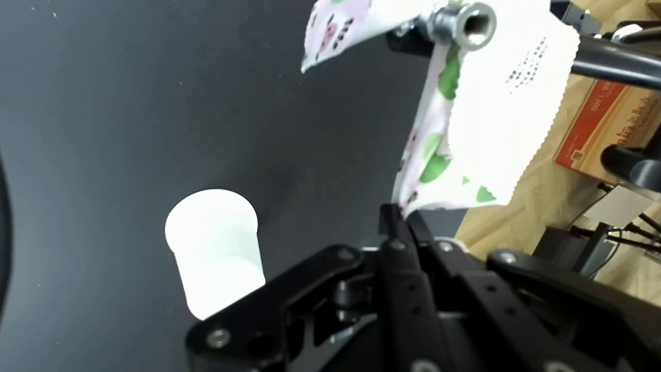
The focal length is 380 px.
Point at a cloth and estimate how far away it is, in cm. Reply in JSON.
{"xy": [496, 119], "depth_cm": 14.0}
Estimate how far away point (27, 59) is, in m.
0.284
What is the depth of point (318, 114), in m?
0.386
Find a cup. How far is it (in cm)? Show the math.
Location: (216, 253)
Edges: (176, 263), (257, 237)
Apparent size = sqrt((257 - 176)^2 + (263 - 237)^2) = 85 px
True size: about 7.3 cm
Distance from the camera = focal length * true size / apparent size = 380 * 7.3 / 85 = 32.6 cm
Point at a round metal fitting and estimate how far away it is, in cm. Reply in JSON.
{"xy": [472, 26], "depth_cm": 12.5}
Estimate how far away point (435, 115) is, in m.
0.141
